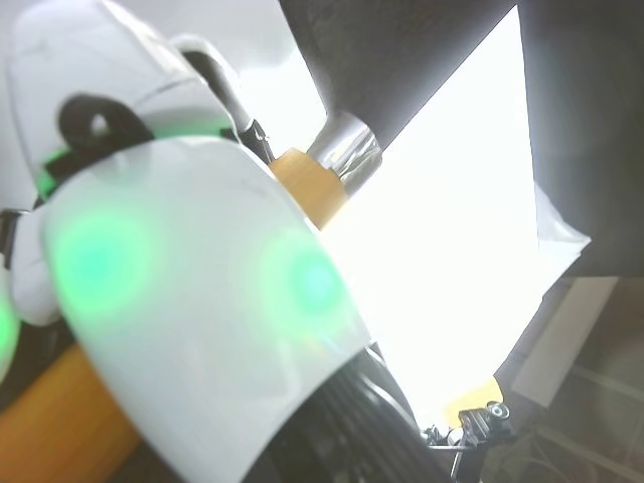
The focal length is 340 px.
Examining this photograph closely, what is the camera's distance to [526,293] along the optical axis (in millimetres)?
663

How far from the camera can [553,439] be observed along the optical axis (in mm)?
1843

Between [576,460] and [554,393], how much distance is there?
0.341 meters

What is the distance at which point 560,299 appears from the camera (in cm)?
217.3

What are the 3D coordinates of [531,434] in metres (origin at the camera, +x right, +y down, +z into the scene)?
(1.154, 0.954, 1.904)

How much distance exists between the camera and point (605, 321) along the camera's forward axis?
2038 millimetres

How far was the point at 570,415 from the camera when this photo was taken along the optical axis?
186.0 cm

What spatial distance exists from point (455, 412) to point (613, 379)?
2.153m

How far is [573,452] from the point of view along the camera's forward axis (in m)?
1.773

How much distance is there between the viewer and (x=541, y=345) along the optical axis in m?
2.059

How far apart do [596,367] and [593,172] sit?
1839 millimetres

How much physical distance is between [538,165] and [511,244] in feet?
0.543

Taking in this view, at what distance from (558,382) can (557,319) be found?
42.4 centimetres

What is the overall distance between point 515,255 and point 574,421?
1837 mm

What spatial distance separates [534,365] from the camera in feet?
6.604

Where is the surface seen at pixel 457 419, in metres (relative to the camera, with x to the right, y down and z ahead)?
(0.127, 0.153, 0.341)

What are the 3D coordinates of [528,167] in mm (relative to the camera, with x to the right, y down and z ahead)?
(316, -169, 534)

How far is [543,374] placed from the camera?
1.970 metres
